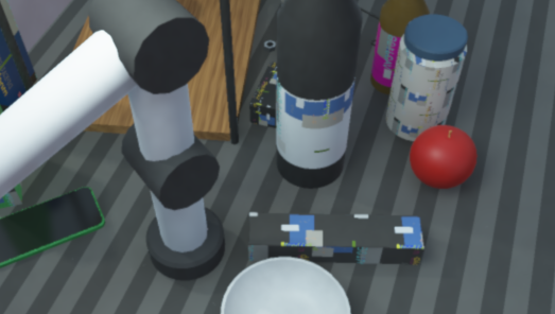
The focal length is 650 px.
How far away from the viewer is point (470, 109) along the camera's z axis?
3.036ft

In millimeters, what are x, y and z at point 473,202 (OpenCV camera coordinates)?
(242, 56, 821)

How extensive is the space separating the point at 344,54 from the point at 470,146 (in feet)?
0.719

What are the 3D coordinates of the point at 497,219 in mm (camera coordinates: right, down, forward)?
(265, 76, 805)

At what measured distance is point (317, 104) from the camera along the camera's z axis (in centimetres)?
72.1

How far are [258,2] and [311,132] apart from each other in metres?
0.382

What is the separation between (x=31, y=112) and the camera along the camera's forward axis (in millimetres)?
523

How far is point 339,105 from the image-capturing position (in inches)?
28.88

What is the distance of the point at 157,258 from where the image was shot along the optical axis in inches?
28.61

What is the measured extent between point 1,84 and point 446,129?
0.568 metres

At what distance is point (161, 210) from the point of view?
67.6 cm

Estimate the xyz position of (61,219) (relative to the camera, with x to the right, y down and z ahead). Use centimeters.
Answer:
(-26.8, 7.7, 79.1)

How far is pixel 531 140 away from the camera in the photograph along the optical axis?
88.8 centimetres

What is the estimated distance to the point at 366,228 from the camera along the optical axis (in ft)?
2.465

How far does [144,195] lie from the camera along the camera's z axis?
0.826 m

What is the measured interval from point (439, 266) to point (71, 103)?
459mm
